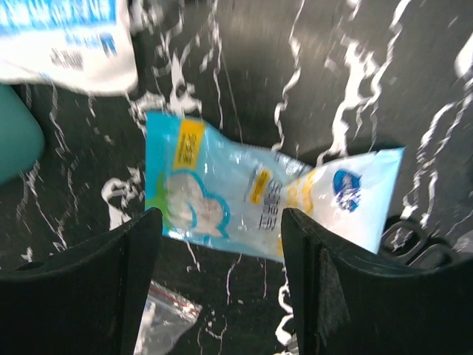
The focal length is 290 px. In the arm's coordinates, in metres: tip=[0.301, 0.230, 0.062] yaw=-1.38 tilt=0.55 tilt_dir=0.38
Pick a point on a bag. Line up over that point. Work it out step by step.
Bag: at (222, 192)
Going straight down, the gripper lands at: (226, 196)
Error right in the image: about -0.002 m
Error up in the image: about 0.001 m
Image right, in the arm's axes = (cos(yaw), sin(yaw)) = (cos(-1.38), sin(-1.38)) = (0.190, -0.982)
Image up, in the arm's axes = (-sin(yaw), cos(yaw)) = (0.982, 0.190)
Move = error right * image right + error up * image up = -0.002 * (0.190, -0.982) + 0.001 * (0.982, 0.190) = (0.001, 0.002) m
New position = tip + move = (0.301, 0.230) + (0.001, 0.002) = (0.302, 0.232) m
Length of the move = sqrt(0.001^2 + 0.002^2) = 0.002 m
Lined up already (within 0.02 m)? 0.002 < 0.02, so yes
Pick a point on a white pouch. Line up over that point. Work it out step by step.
White pouch: at (69, 44)
Going straight down, the gripper lands at: (226, 196)
Error right in the image: about -0.080 m
Error up in the image: about 0.081 m
Image right, in the arm's axes = (cos(yaw), sin(yaw)) = (cos(-1.38), sin(-1.38)) = (0.190, -0.982)
Image up, in the arm's axes = (-sin(yaw), cos(yaw)) = (0.982, 0.190)
Move = error right * image right + error up * image up = -0.080 * (0.190, -0.982) + 0.081 * (0.982, 0.190) = (0.064, 0.094) m
New position = tip + move = (0.301, 0.230) + (0.064, 0.094) = (0.365, 0.324) m
Length of the move = sqrt(0.064^2 + 0.094^2) = 0.114 m
Lined up already (within 0.02 m)? 0.114 >= 0.02, so no
